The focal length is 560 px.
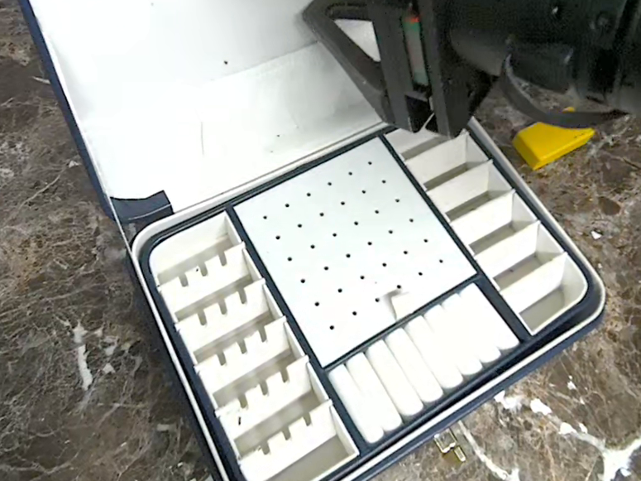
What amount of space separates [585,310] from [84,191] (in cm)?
33.0

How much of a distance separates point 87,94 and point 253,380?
0.156 meters

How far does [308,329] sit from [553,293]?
0.140 m

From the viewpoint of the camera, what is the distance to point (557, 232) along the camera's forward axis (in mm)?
340

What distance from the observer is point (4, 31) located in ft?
1.435

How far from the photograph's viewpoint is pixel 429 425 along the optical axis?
283 mm

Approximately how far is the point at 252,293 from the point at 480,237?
144mm

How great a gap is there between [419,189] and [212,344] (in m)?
0.150

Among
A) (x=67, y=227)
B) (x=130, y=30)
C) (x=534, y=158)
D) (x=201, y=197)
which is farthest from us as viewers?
(x=534, y=158)

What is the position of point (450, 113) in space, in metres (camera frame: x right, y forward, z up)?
(0.049, 0.212, 0.045)

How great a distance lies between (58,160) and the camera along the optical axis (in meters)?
0.395

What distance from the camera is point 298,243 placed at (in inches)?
12.45

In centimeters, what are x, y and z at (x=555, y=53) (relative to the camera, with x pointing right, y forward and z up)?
(6.6, 16.0, 5.0)

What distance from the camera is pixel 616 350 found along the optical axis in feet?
1.283

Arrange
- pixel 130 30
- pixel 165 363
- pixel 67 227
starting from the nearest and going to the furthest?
pixel 130 30 < pixel 165 363 < pixel 67 227

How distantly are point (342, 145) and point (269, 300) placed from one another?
109 millimetres

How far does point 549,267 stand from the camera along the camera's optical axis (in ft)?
1.064

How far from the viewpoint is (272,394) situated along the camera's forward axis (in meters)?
0.273

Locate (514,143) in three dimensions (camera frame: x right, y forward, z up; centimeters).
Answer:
(15.5, 45.6, 7.4)

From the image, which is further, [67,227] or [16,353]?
[67,227]

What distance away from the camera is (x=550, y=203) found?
1.433 ft

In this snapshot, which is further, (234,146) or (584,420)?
(584,420)

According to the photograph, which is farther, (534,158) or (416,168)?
(534,158)
